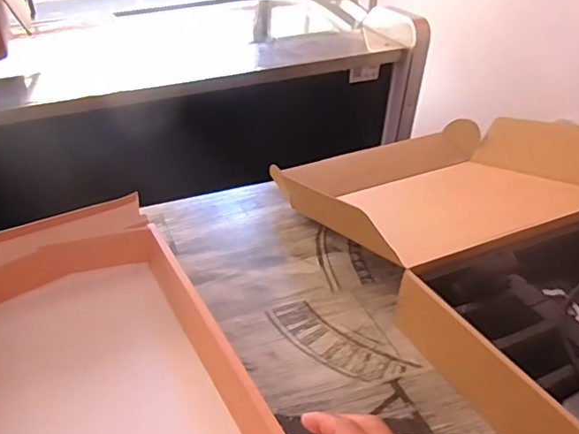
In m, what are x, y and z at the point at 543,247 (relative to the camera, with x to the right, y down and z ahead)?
(0.316, 0.041, 0.699)

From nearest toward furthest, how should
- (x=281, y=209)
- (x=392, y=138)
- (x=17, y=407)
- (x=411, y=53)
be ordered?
(x=17, y=407), (x=281, y=209), (x=411, y=53), (x=392, y=138)

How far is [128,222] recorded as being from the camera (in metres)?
0.69

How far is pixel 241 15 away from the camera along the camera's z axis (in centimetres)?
223.2

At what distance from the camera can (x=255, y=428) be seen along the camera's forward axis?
462 mm

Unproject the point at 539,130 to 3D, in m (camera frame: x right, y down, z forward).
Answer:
(0.377, -0.132, 0.851)

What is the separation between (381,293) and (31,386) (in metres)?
0.44

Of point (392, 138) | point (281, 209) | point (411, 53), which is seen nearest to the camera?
point (281, 209)

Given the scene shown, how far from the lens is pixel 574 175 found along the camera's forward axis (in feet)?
2.60

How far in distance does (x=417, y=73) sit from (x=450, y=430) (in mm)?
973

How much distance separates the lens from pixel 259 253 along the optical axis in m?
0.74

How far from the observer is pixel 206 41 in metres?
2.16

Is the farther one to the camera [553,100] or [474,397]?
[553,100]

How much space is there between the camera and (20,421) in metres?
0.50

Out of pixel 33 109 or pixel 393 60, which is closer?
pixel 33 109

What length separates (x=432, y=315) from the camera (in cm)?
55.8

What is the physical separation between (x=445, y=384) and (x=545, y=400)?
0.381 ft

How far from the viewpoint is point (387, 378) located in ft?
1.85

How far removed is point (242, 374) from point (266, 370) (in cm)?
8.1

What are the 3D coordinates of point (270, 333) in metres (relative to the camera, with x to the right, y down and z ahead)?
(-0.025, 0.141, 0.608)

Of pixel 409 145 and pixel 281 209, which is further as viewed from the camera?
pixel 409 145

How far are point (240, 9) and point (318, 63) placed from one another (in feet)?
3.82
